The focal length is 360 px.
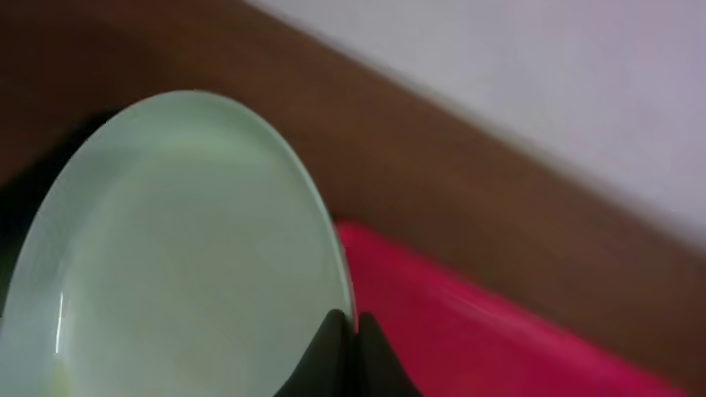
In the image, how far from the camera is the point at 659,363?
0.365 meters

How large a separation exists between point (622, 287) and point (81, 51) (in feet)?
2.098

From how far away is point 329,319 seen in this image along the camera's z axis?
0.085 metres

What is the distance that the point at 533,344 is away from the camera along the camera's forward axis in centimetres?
33.1

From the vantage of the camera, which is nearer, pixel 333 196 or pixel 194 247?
pixel 194 247

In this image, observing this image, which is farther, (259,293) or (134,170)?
(134,170)

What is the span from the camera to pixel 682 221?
1.645ft

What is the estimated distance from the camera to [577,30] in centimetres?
37.2

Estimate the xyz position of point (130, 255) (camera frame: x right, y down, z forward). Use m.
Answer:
(-0.094, 0.025, 0.153)

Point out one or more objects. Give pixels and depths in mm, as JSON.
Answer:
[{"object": "mint plate", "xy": [177, 254], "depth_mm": 144}]

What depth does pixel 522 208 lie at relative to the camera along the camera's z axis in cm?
42.5

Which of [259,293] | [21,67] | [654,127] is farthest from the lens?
[654,127]

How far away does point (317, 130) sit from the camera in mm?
395

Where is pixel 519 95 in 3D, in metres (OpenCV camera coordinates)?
(0.214, -0.128, 0.450)

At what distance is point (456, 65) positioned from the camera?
0.448 m

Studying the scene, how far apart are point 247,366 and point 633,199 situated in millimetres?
577

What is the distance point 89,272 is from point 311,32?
1.371 feet
